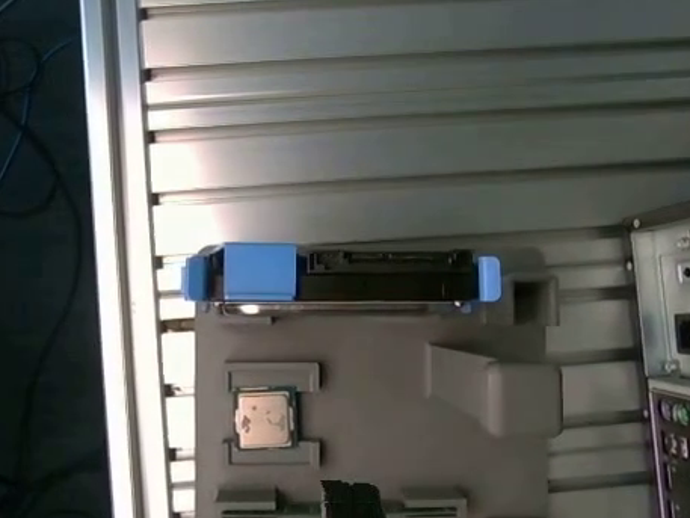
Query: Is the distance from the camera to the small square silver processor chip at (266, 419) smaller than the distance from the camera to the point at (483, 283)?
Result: no
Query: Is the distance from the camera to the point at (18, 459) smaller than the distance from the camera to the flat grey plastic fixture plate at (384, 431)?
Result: no
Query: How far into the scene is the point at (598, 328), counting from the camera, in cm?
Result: 38.9 centimetres
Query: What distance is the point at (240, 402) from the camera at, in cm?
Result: 34.4 centimetres
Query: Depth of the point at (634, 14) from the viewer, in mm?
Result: 407 millimetres
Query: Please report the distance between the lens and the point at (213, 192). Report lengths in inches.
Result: 14.7 inches
